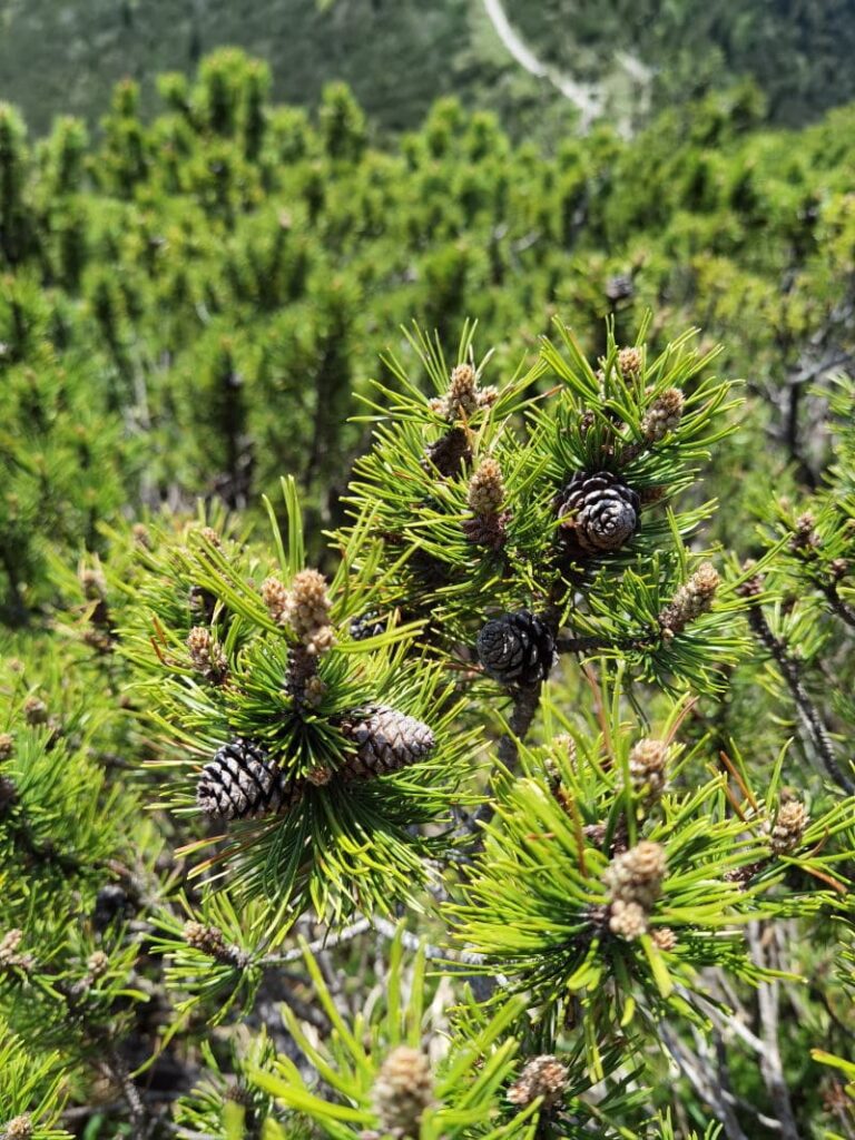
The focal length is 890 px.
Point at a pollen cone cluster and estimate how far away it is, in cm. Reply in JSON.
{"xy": [634, 888], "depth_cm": 26.6}
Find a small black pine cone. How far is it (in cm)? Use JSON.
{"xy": [244, 784], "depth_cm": 32.0}
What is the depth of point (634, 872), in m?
0.26
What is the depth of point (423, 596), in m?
0.39
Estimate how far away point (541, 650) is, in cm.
35.2
